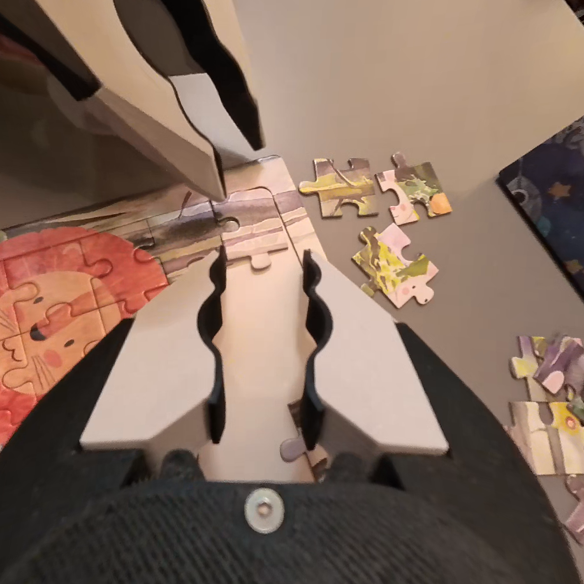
From the camera's viewpoint, the closer of the partly assembled cardboard jigsaw puzzle at pixel (51, 296) and the grey bench at pixel (406, 35) is the partly assembled cardboard jigsaw puzzle.
Weighing the spot at pixel (183, 200) against the spot at pixel (187, 151) for camera distance, the nearer is the spot at pixel (187, 151).
Going straight from the spot at pixel (554, 251) to the partly assembled cardboard jigsaw puzzle at pixel (51, 296) covers 0.25 m.
The z-distance from the camera to the spot at pixel (53, 289) is 0.14 m.
The camera's distance to the spot at pixel (35, 280) comes out to 0.14 m.
